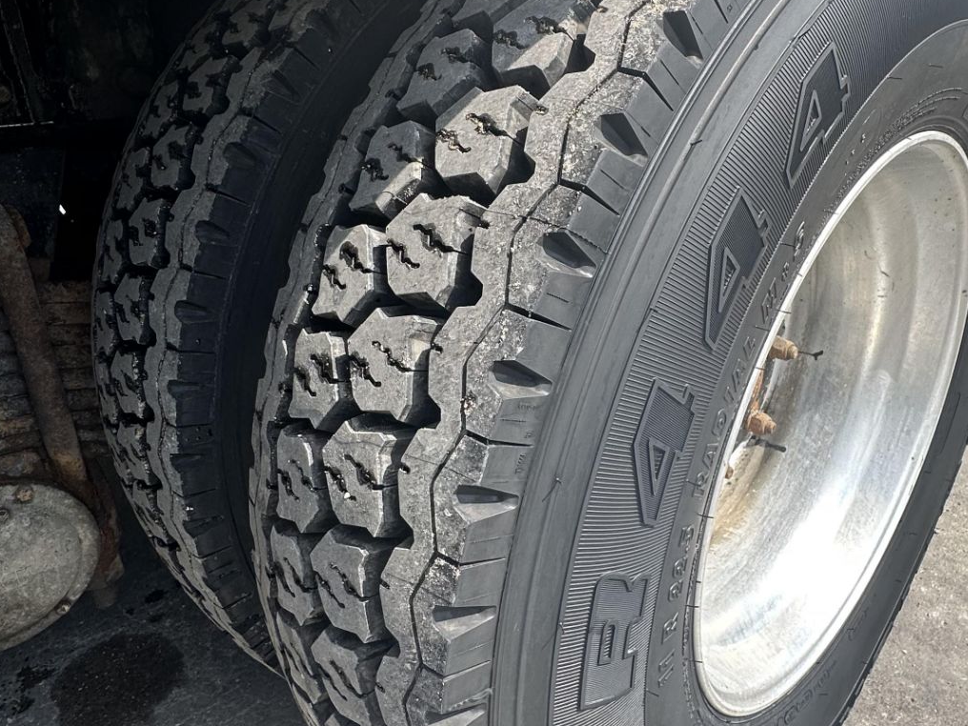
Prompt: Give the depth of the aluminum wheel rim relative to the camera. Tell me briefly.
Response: It's roughly 39.2 inches from the lens.

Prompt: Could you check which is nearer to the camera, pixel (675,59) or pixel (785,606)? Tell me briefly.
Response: It looks like pixel (675,59) is nearer.

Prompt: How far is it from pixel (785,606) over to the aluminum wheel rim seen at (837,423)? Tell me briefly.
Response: Roughly 7.6 inches in a straight line.

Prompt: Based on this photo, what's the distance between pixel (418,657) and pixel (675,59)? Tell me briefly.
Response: Roughly 13.4 inches.

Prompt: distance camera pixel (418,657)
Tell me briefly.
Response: Depth: 21.1 inches.

